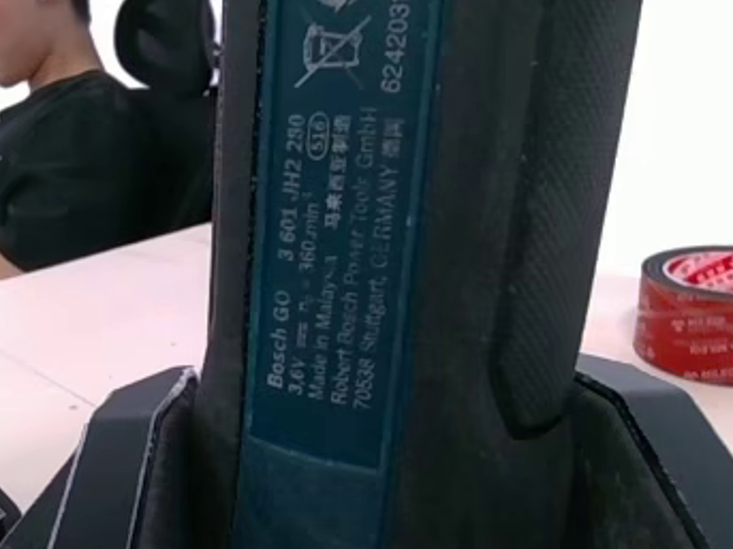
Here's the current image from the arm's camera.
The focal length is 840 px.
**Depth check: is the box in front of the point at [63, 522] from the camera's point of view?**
Not visible.

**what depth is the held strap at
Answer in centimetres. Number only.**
Not in this picture.

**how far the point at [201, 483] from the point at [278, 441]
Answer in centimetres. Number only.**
1.1

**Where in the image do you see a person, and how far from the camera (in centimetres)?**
[41, 129], 91.2 cm

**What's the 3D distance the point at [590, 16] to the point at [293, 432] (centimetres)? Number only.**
3.9

